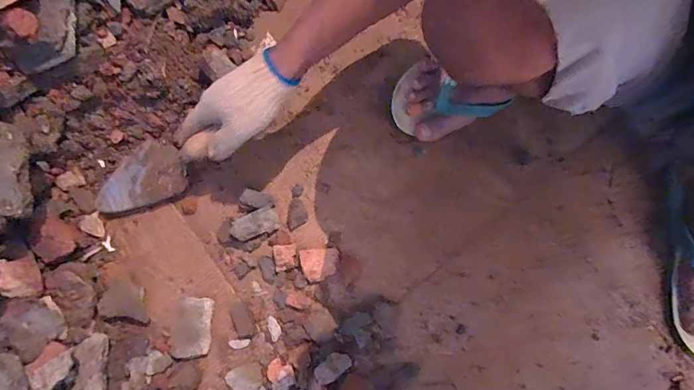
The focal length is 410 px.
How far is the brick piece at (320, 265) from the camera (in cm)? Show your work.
Opposite edges: (298, 258), (338, 258)
Real size ≈ 5.5 cm
Apparent size = 338 - 298 = 40 px
Depth = focal length · real size / apparent size = 410 · 5.5 / 40 = 56.4 cm
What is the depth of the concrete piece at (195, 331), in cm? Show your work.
Opposite edges: (194, 297), (189, 358)
Real size ≈ 8.1 cm
Apparent size = √((194 - 189)² + (358 - 297)²) = 61 px
Depth = focal length · real size / apparent size = 410 · 8.1 / 61 = 54.4 cm
